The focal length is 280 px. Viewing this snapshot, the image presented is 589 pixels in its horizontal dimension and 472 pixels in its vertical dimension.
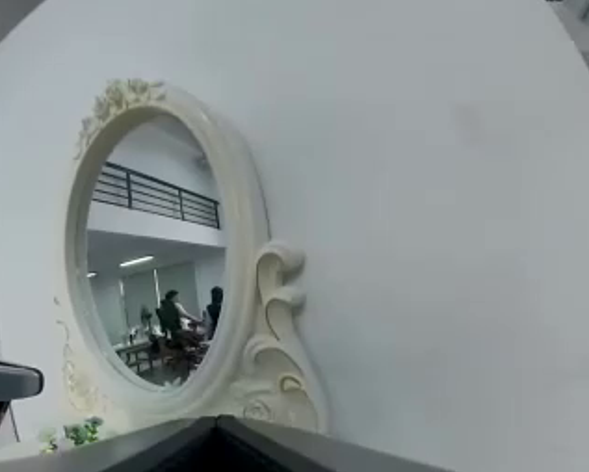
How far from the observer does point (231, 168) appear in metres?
0.41

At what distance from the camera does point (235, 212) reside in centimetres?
40.0

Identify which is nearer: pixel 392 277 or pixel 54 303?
pixel 392 277

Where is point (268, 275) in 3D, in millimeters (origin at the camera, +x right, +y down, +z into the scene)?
(-34, 54, 379)

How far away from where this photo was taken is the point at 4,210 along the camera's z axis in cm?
78.5

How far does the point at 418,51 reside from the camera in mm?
391

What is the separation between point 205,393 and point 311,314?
0.21 metres

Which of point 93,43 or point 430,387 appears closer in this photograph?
point 430,387

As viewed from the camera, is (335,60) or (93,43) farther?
(93,43)

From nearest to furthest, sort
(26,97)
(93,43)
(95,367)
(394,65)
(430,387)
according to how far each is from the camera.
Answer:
(430,387)
(394,65)
(95,367)
(93,43)
(26,97)

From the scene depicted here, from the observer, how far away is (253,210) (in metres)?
0.40

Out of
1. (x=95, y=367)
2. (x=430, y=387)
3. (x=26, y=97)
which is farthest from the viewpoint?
(x=26, y=97)

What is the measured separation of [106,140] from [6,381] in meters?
0.57

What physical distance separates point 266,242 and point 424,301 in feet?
0.74

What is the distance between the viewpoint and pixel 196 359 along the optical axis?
0.43 m

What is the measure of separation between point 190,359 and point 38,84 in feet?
4.09

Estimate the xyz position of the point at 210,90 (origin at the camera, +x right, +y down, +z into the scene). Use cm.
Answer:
(-14.1, -27.3, 48.1)

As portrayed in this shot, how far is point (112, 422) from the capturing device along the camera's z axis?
45.5 centimetres

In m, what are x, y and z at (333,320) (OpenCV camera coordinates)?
(0.056, 0.114, 0.382)

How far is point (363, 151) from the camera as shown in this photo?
1.306ft

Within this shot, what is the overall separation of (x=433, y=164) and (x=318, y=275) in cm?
21.4

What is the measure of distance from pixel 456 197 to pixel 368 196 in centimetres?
11.3

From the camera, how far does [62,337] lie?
1.700 feet
